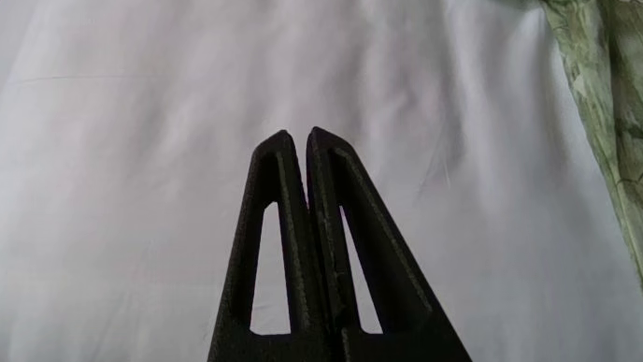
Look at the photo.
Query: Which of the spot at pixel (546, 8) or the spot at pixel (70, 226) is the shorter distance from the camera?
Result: spot at pixel (70, 226)
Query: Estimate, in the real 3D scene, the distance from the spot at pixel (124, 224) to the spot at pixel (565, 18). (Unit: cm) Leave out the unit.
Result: 33.6
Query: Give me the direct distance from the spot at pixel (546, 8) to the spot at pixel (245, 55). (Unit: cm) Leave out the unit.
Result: 22.6
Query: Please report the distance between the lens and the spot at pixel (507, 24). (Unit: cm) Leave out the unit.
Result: 45.4
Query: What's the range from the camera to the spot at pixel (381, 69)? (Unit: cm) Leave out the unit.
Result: 41.5
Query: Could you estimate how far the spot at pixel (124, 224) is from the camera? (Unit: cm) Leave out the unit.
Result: 32.1
